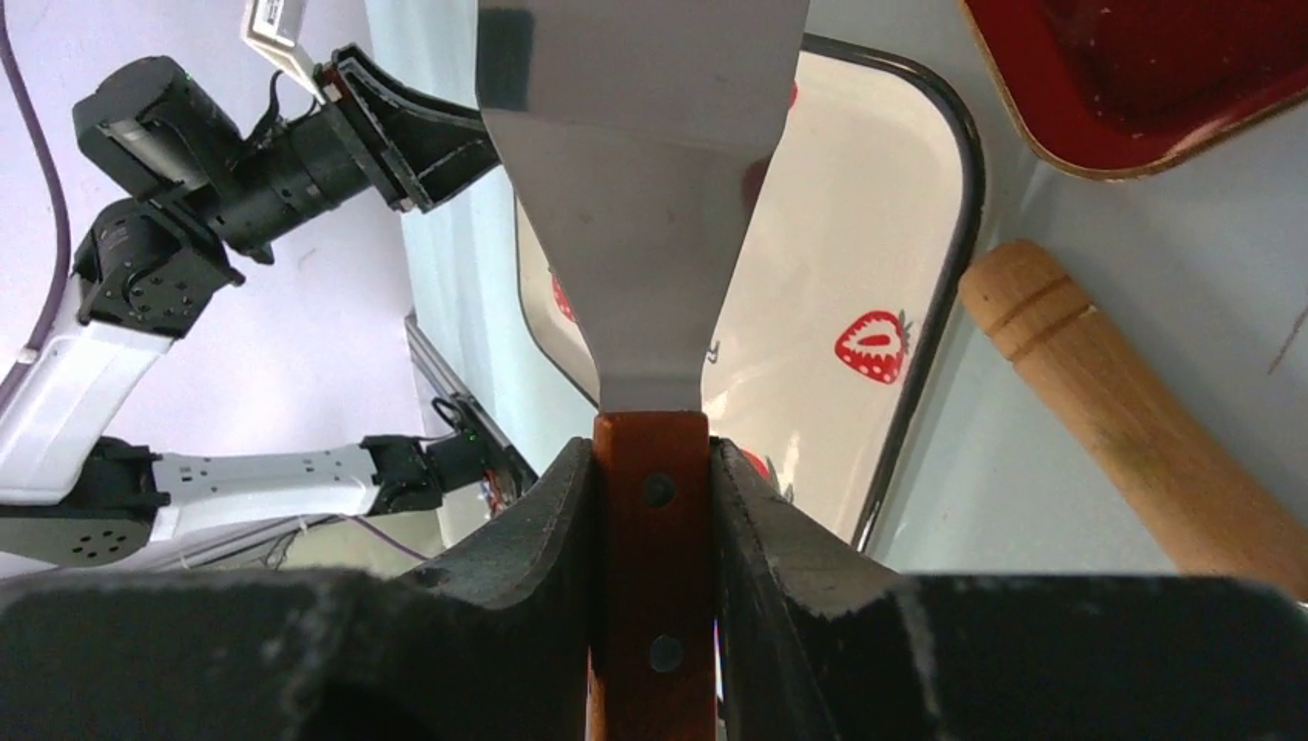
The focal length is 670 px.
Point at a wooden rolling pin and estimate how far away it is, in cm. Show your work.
Location: (1223, 528)
Edge pixels: (1101, 467), (1175, 399)
Span in pixels = √((1175 - 1101)² + (467 - 399)²) = 100 px
Real span ≈ 2.6 cm
Distance = focal length × real span / span in pixels = 670 × 2.6 / 100 = 17.4 cm
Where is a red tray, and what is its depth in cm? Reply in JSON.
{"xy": [1137, 77], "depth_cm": 17.6}
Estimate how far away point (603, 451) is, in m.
0.118
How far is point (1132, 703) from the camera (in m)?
0.031
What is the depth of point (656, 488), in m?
0.115
